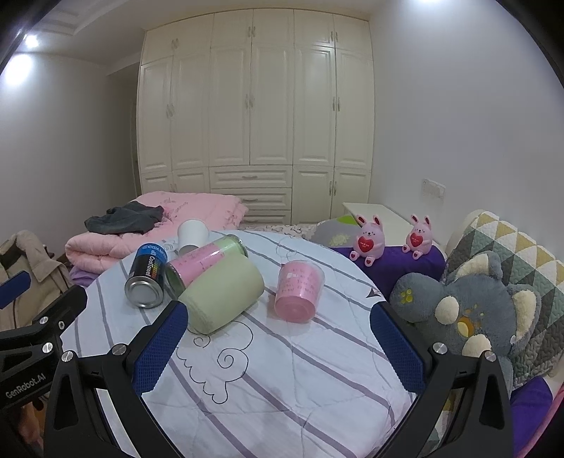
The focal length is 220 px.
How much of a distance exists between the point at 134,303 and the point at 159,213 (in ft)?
3.153

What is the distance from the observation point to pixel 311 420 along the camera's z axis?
0.151m

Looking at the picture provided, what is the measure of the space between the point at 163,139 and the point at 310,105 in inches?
56.88

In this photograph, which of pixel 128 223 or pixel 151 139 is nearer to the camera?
pixel 128 223

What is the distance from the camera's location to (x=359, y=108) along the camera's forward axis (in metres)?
1.685

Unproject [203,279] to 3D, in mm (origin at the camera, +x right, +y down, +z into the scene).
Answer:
(-94, 49, 261)

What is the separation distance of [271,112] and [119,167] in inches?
104.20

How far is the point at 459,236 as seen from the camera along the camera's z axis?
26.00 inches

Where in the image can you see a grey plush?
[465,317]

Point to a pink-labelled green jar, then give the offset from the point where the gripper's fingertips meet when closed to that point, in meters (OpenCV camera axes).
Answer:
(204,261), offset (-0.112, -0.006, 0.187)

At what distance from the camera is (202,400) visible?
6.57 inches

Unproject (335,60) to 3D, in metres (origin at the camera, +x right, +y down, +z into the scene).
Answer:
(0.539, -1.712, 1.474)

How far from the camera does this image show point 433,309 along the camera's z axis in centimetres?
55.2

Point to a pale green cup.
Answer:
(226, 294)

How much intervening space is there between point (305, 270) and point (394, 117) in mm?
1757

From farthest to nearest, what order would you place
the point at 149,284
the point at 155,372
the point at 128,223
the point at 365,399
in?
1. the point at 128,223
2. the point at 149,284
3. the point at 365,399
4. the point at 155,372

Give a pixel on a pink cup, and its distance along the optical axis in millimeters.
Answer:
(300,289), 267 millimeters

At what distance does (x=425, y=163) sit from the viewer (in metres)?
1.103

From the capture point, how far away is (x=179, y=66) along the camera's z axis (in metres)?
1.438

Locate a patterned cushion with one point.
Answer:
(511, 254)

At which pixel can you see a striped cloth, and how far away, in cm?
(282,370), 20.8 cm

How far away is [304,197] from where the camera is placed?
2.061 meters

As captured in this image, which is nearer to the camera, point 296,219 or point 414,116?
point 414,116
